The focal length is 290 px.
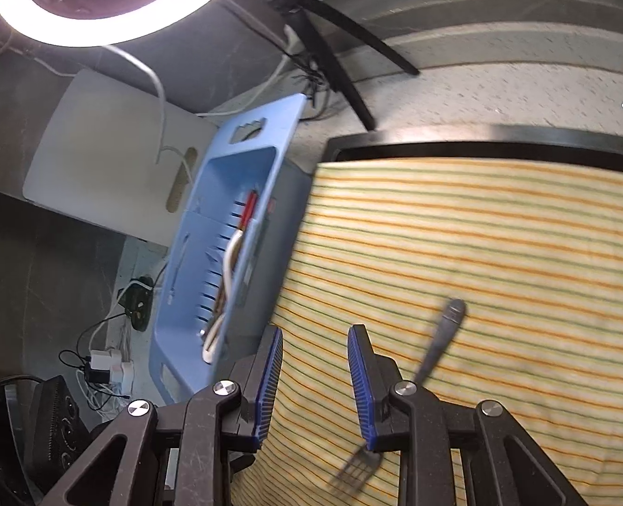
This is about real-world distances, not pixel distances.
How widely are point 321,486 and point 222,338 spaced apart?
0.519ft

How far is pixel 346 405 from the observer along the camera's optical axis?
7.96 inches

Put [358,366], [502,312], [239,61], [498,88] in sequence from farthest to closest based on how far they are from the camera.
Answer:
[239,61]
[498,88]
[502,312]
[358,366]

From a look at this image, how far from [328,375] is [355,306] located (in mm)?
61

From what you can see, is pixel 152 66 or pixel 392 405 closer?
pixel 392 405

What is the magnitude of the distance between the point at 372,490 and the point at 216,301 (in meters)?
0.306

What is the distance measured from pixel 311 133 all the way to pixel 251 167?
97 mm

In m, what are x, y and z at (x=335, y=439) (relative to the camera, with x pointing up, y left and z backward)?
(-0.150, -0.019, -0.198)

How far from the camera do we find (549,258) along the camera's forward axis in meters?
0.138

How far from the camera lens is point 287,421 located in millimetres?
226

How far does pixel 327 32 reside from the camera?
0.277 m

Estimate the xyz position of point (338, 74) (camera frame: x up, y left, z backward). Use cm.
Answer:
(18.0, -2.7, -25.2)

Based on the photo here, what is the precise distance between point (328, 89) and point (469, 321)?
1.174ft

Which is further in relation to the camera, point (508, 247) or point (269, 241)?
point (269, 241)

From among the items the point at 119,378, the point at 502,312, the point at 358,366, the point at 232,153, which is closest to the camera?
the point at 358,366

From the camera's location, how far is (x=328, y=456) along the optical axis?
19.5 cm

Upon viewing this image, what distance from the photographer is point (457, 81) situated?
0.246m

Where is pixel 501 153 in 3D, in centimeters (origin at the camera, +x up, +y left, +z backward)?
(8.7, -16.4, -20.1)

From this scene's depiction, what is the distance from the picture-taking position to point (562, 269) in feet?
0.429

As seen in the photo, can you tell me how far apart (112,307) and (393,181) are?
808mm

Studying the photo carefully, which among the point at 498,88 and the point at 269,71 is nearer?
the point at 498,88

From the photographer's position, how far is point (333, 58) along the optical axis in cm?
24.0

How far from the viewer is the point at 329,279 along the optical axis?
24.4cm
